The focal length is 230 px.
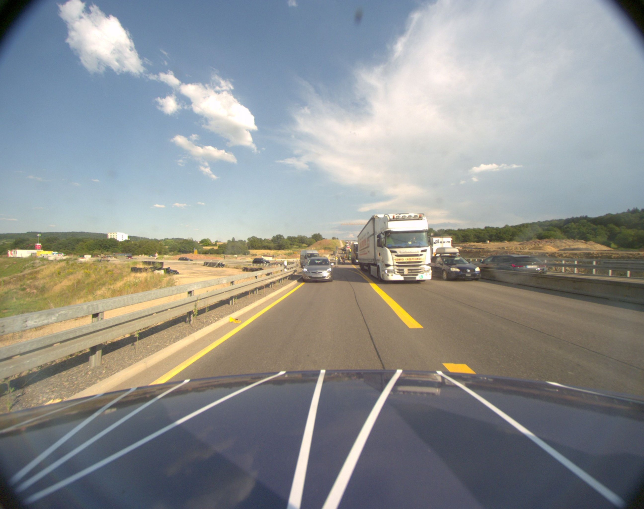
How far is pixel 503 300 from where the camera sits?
786cm

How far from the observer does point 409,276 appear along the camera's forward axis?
38.1 ft

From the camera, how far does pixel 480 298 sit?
8196mm

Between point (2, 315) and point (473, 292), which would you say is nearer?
point (473, 292)

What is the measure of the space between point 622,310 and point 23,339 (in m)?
12.2

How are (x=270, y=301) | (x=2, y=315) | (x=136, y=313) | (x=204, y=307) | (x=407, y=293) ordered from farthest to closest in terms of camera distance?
(x=2, y=315) > (x=407, y=293) > (x=270, y=301) > (x=204, y=307) > (x=136, y=313)

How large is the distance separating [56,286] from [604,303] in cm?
7599

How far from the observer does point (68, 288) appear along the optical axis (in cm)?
4313

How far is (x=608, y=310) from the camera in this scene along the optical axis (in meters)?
6.30

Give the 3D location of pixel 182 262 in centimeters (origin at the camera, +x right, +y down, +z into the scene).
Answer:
(-3784, 144, 6084)

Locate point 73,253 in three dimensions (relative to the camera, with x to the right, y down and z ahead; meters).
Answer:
(-82.52, -1.11, 74.64)

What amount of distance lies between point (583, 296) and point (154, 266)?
4911 cm

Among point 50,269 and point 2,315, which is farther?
point 50,269

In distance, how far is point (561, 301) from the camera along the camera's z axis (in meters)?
7.52

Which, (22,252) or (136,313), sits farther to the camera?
(22,252)

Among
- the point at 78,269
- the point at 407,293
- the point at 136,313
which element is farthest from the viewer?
the point at 78,269

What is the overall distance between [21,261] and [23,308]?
54.9 metres

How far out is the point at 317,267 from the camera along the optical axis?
1336 cm

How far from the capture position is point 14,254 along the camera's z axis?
7743 cm

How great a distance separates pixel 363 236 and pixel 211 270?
1339 inches

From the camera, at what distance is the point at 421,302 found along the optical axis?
25.5 feet

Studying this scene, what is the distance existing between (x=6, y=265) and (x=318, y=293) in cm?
10937

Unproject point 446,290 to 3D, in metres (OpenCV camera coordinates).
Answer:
(5.47, 1.50, 10.04)
